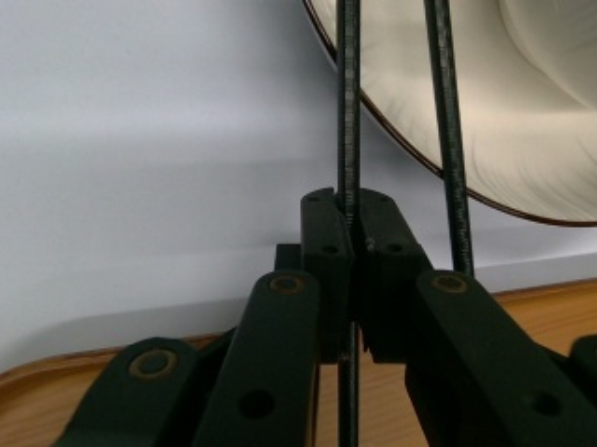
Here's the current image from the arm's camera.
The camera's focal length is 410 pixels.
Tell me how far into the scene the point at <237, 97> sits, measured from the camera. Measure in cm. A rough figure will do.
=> 12 centimeters
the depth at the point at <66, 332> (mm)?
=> 107 millimeters
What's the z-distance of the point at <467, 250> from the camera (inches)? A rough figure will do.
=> 3 inches
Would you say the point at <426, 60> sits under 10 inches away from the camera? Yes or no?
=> Yes
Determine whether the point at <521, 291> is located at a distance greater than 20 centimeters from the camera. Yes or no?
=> No
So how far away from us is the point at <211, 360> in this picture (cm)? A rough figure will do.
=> 7 centimeters
